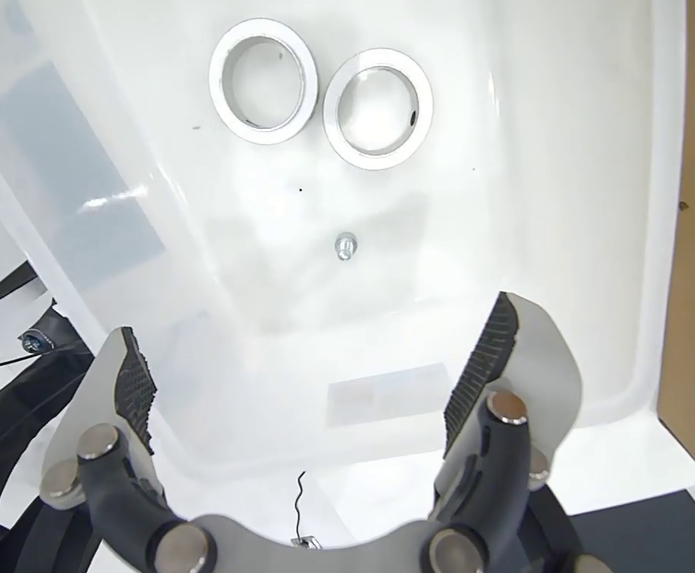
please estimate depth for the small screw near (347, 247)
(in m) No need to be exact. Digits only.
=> 0.21
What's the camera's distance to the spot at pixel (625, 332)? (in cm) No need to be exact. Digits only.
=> 23
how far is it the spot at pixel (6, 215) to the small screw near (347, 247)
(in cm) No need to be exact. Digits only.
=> 15
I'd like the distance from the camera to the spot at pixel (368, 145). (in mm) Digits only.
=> 188
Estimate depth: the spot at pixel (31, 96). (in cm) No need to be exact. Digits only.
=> 18
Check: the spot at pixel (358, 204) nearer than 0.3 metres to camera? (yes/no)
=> yes
